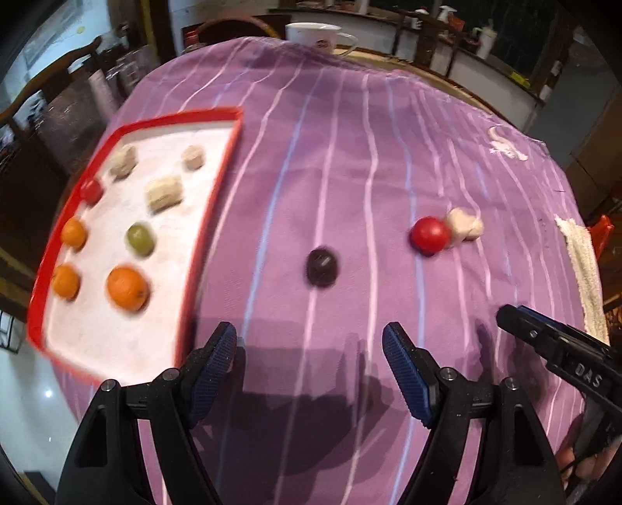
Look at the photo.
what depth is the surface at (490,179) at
25.7 cm or so.
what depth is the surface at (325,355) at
15.1 cm or so.
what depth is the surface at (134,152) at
20.9 cm or so.
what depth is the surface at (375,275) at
18.0 cm or so.
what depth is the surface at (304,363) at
14.8 cm or so.
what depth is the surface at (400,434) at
12.8 cm or so.
